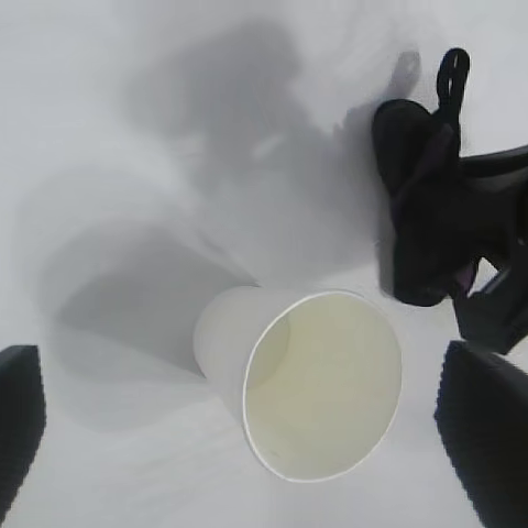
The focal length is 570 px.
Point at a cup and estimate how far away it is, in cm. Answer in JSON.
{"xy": [305, 367], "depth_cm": 26.7}
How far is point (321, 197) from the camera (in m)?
0.285
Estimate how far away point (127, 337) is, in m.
0.248
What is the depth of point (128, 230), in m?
0.245
